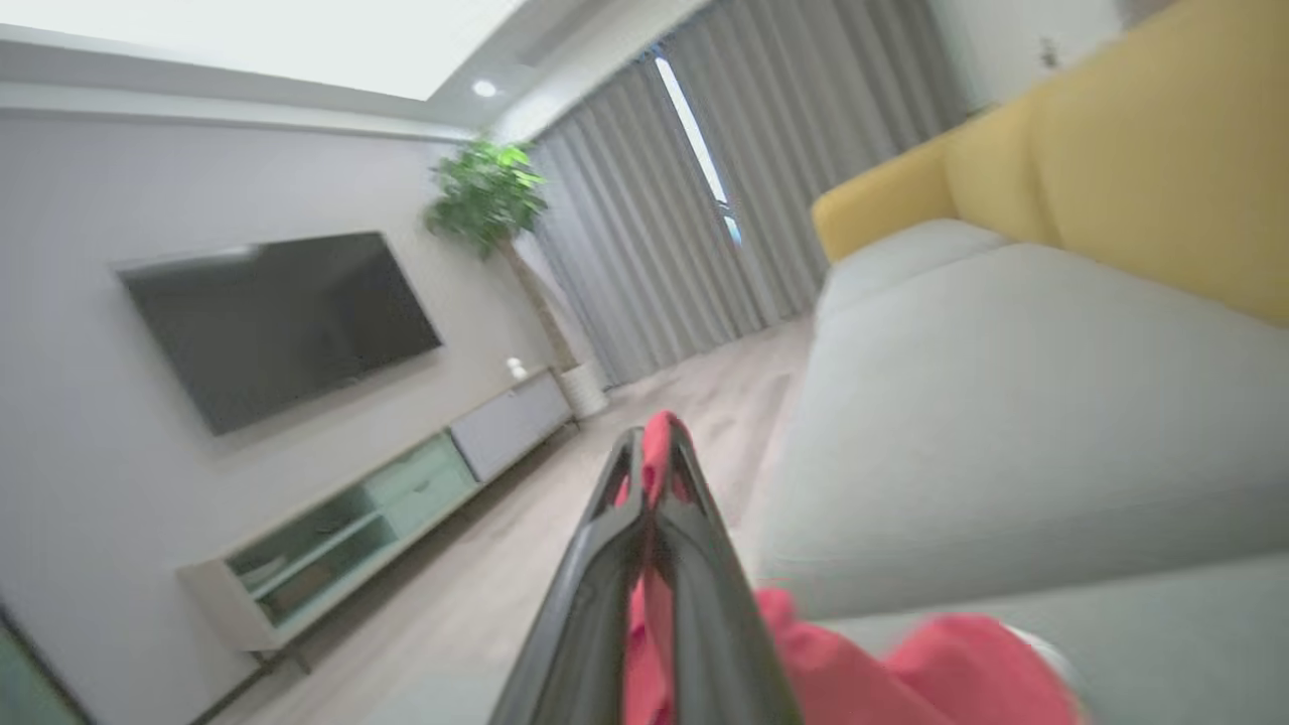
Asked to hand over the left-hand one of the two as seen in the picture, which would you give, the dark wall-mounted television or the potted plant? the dark wall-mounted television
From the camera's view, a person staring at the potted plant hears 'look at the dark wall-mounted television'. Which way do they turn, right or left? left
